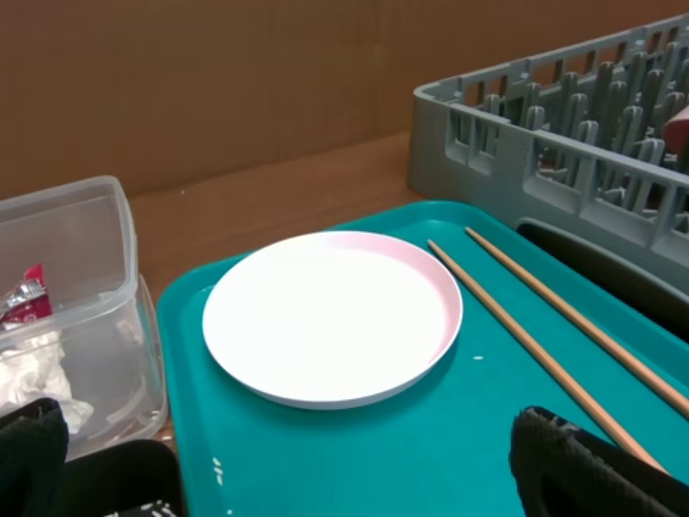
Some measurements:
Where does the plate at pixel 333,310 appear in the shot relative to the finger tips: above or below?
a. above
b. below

a. above

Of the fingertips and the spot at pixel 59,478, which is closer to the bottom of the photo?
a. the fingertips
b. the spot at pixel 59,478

b. the spot at pixel 59,478

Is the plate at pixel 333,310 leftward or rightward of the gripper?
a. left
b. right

b. right

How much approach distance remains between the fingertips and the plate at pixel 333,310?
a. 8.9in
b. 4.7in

a. 8.9in

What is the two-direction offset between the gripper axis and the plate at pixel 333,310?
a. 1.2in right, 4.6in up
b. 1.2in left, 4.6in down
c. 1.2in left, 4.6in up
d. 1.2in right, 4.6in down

d. 1.2in right, 4.6in down

